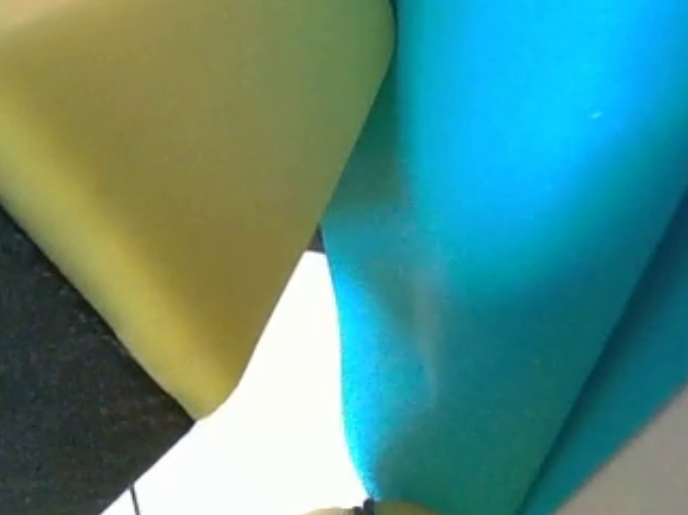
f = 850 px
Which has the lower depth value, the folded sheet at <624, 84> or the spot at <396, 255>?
Should be the folded sheet at <624, 84>.

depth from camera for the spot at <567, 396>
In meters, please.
It's roughly 0.069m from the lens.

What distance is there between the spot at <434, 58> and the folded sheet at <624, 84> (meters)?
They're about 0.018m apart.

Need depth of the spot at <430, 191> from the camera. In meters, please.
I'd estimate 0.072m.

